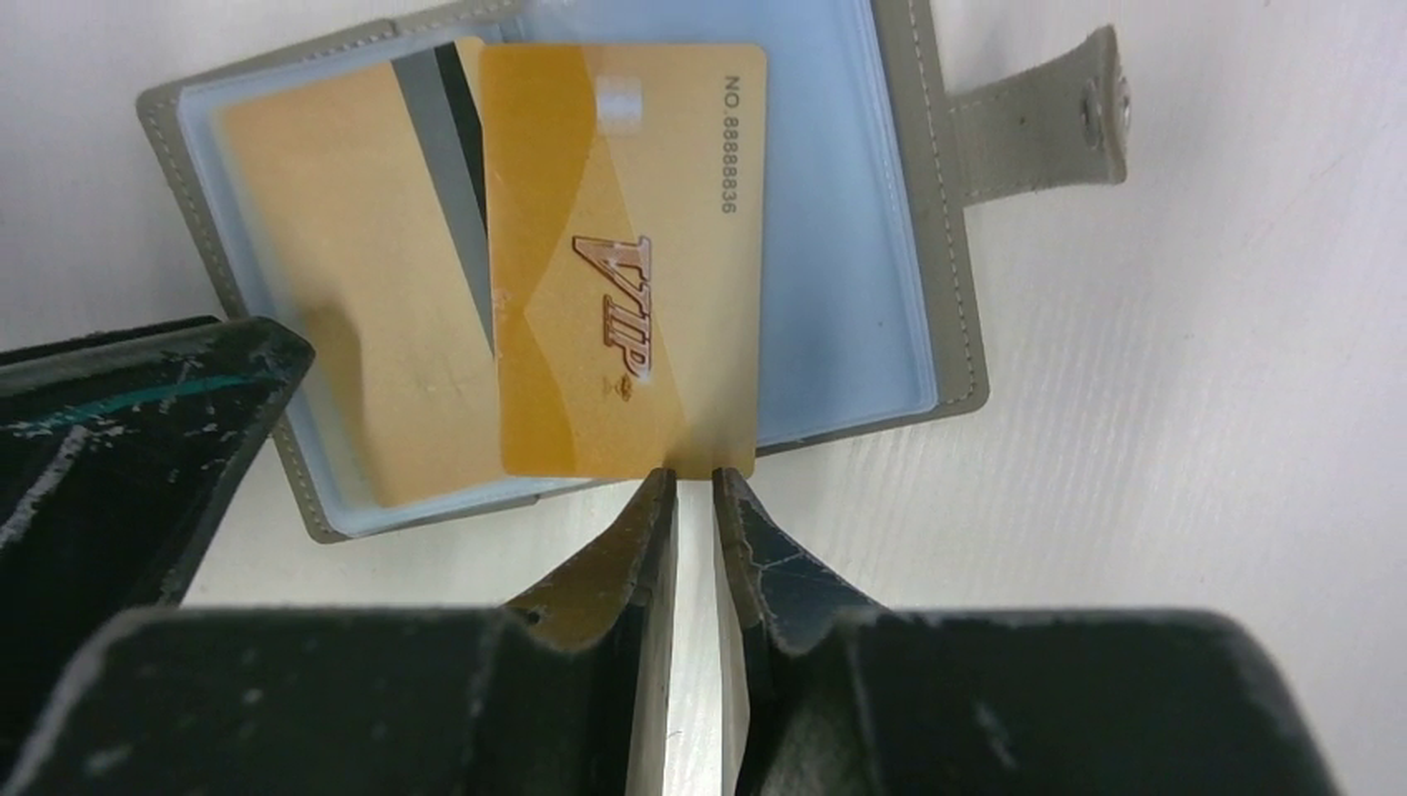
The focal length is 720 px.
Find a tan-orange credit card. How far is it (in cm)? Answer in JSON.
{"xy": [623, 123], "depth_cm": 13.5}
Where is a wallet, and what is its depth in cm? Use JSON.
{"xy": [891, 150], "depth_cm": 14.1}
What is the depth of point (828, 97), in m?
0.14
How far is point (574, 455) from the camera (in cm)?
15.2
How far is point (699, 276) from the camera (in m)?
0.14
